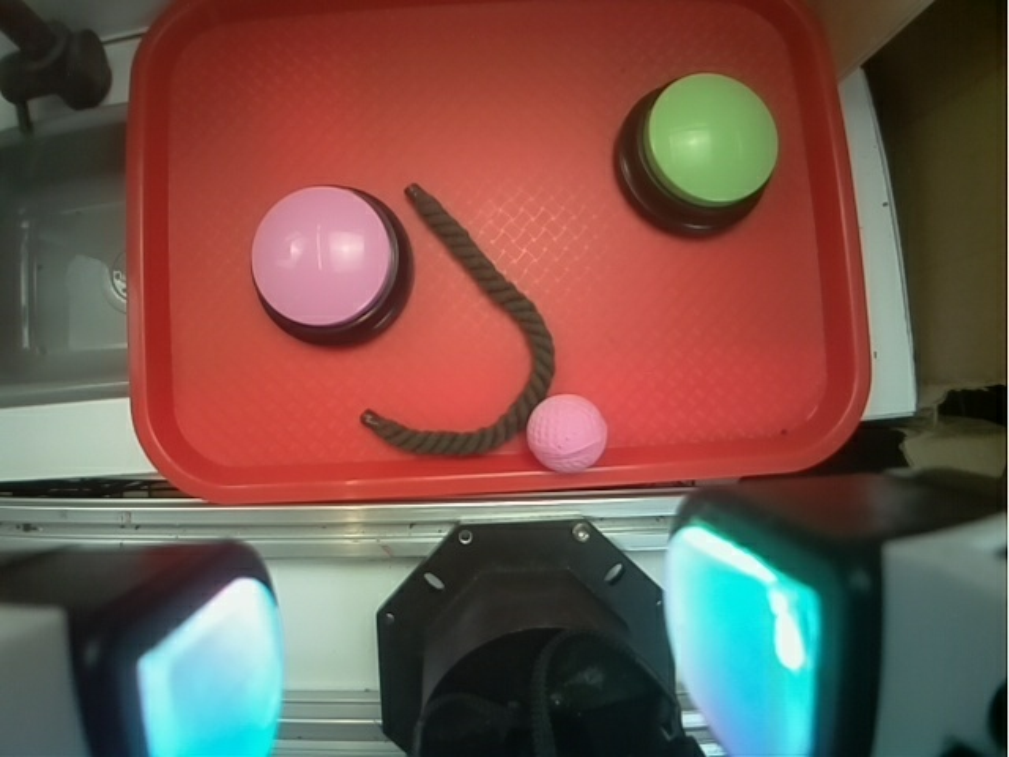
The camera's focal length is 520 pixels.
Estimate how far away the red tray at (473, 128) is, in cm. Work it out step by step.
Physical span ~ 41.1 cm
Opposite edges: (128, 253), (857, 241)
Span in pixels = sqrt((857 - 128)**2 + (253 - 241)**2) = 729 px
Depth = focal length * physical span / span in pixels = 520 * 41.1 / 729 = 29.3 cm
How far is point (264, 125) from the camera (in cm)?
29.6
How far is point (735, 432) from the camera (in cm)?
29.0
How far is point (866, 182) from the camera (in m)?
0.303
